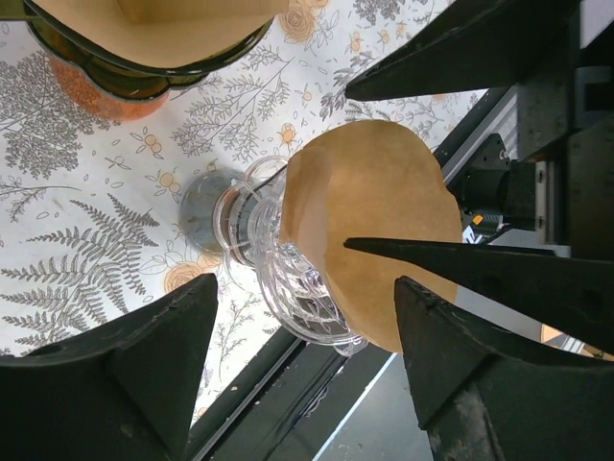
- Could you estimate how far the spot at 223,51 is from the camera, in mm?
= 145
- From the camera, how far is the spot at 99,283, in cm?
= 32
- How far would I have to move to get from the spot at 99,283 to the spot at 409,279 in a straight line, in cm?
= 29
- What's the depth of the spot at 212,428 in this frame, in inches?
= 16
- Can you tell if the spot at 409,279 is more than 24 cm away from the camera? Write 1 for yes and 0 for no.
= 0
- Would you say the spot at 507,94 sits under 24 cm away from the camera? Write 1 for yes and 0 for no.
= 0
